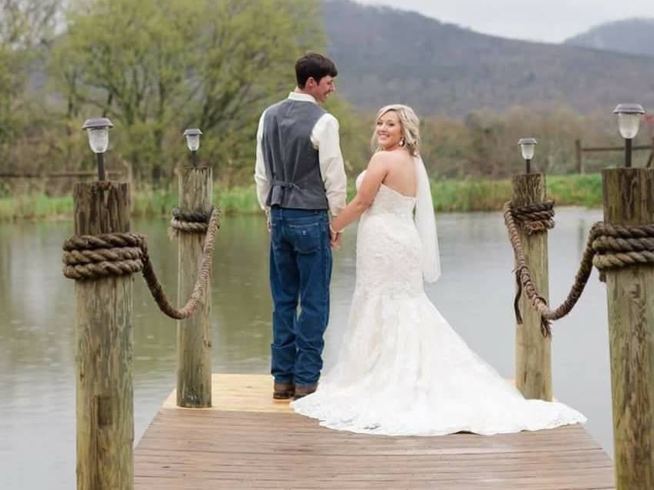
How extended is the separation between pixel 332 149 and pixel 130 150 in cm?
3586

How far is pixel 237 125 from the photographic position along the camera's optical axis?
46.8 m

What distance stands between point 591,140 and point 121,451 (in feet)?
182

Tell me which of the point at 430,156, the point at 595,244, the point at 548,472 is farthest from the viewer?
the point at 430,156

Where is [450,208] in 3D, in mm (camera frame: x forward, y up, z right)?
(38014, 719, 2413)

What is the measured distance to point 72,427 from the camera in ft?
32.2

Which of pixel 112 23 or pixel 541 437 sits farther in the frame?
pixel 112 23

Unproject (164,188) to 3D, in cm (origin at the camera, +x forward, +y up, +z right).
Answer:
(4002, 117, -335)

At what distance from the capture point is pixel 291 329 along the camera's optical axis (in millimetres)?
8841

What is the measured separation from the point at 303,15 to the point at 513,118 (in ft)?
50.3

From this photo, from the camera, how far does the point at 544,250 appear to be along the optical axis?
8.86 m

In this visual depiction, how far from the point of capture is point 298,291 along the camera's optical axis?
9053 mm

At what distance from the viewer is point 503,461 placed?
7.13m

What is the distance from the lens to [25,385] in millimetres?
11674

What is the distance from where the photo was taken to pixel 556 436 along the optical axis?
25.3ft

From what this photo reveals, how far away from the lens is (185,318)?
26.9 feet

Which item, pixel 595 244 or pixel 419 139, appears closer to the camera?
pixel 595 244

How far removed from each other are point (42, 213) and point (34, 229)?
12.4 ft

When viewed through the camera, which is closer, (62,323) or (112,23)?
(62,323)

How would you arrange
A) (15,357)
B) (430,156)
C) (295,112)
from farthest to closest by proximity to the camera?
1. (430,156)
2. (15,357)
3. (295,112)

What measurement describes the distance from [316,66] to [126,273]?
3190 mm

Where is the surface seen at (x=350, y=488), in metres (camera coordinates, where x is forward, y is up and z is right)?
(6.61, -0.83, 0.08)

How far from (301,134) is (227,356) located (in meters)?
4.85
